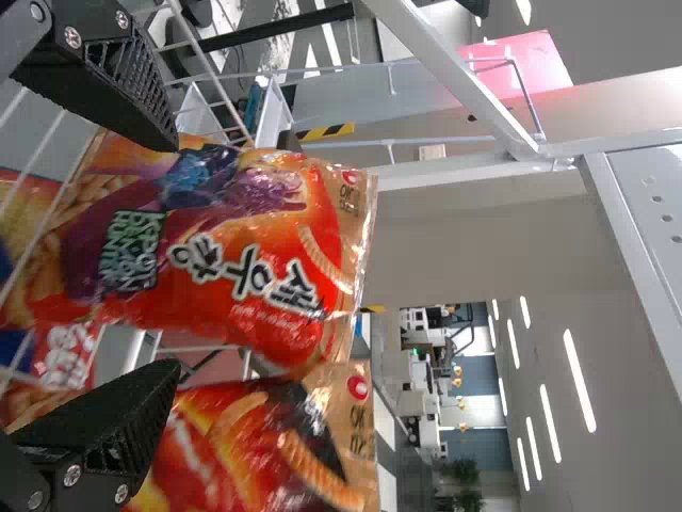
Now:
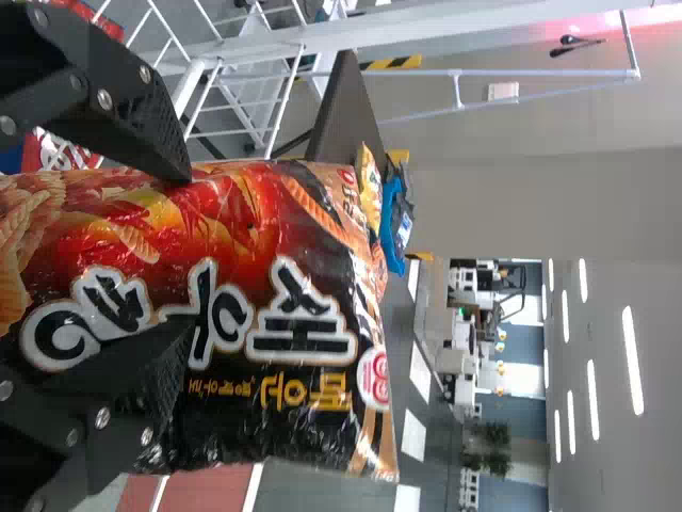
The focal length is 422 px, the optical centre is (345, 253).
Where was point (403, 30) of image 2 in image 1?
hidden
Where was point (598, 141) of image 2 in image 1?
[519, 192]
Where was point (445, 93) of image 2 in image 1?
[380, 157]
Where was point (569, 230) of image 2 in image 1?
[506, 271]
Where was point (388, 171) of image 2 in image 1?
hidden
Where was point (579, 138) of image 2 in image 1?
[503, 190]
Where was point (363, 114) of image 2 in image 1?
hidden
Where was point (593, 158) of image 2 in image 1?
[517, 207]
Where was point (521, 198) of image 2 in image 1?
[460, 247]
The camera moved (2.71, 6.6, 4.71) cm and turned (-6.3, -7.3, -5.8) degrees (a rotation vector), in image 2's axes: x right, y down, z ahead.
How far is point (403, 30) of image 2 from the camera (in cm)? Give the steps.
Match in image 1: hidden, so can't triangulate
Depth ~ 29.0 cm
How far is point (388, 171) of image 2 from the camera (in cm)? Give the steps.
Match in image 1: hidden, so can't triangulate
Depth ~ 156.8 cm
